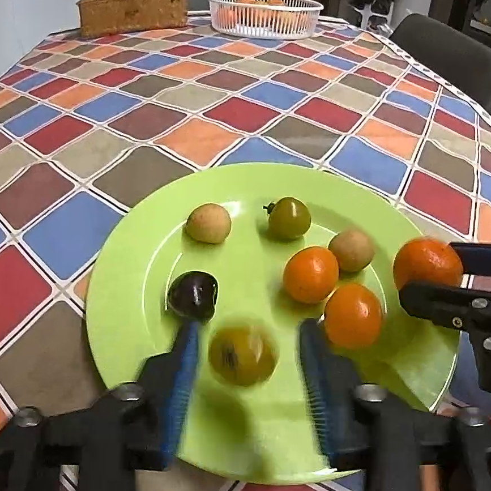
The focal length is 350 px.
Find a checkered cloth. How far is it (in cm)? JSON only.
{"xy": [117, 114], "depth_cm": 36.3}
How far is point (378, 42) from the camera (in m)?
0.71
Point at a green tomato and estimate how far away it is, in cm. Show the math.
Position in the image: (288, 217)
Edges: (286, 196), (290, 241)
Size in the image = √((290 − 286)² + (241 − 196)²) = 45 px
Actual size ≈ 2.9 cm
Depth = focal length × actual size / size in the image = 350 × 2.9 / 45 = 22.6 cm
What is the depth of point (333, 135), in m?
0.35
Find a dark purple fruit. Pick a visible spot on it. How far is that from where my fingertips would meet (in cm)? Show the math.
Where the fingertips would meet: at (248, 330), depth ≈ 13.1 cm
Dark purple fruit: at (193, 297), depth ≈ 17.7 cm
Forward = object depth − fingertip depth = 17.7 − 13.1 = 4.6 cm
Right of the fingertips ≈ -2.8 cm
Down from the fingertips ≈ -0.5 cm
Distance = √(forward² + right² + down²) = √(4.6² + (-2.8)² + (-0.5)²) = 5.4 cm
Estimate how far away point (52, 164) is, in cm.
29.4
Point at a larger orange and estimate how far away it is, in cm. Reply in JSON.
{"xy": [427, 263], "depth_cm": 16.2}
